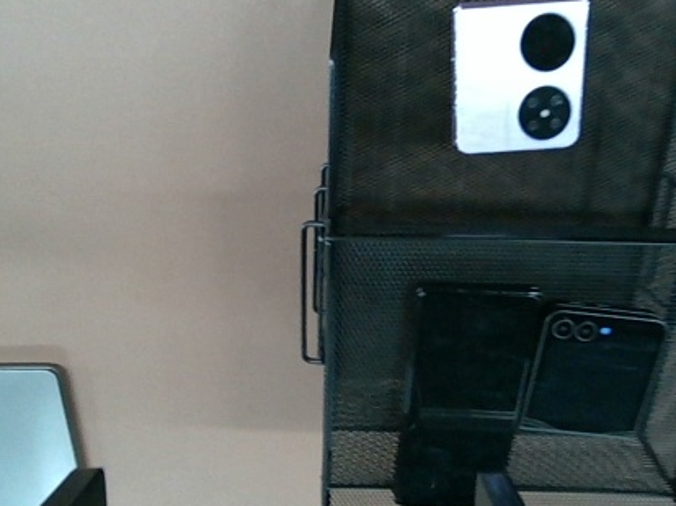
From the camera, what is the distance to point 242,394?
0.55 m

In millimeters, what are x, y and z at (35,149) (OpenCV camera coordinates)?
(-226, -77, 469)

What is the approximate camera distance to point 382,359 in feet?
1.27

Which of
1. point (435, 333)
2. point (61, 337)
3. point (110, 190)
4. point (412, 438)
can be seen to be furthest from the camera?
point (61, 337)

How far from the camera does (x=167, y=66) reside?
446 mm

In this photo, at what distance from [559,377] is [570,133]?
0.14 metres

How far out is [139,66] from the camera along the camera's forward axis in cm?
44.6

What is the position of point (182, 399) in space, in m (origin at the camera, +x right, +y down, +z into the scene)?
(-0.136, 0.127, 0.548)

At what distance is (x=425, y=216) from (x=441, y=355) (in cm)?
14.6

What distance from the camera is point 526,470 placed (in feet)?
1.44

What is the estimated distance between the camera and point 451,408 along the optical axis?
38.5cm

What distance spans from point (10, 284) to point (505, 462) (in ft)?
1.32

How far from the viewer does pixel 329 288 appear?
13.70 inches

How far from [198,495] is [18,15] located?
0.43 metres

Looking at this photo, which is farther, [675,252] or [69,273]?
[69,273]

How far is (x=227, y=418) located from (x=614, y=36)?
43.0 cm

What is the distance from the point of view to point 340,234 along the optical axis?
335 millimetres

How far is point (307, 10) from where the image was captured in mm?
432

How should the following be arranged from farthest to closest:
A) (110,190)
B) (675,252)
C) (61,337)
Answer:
1. (61,337)
2. (110,190)
3. (675,252)

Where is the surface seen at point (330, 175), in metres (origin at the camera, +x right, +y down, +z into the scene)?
(-0.004, -0.045, 0.366)

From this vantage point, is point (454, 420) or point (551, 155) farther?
point (551, 155)

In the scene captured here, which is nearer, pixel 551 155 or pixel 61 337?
pixel 551 155

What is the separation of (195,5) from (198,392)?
313mm
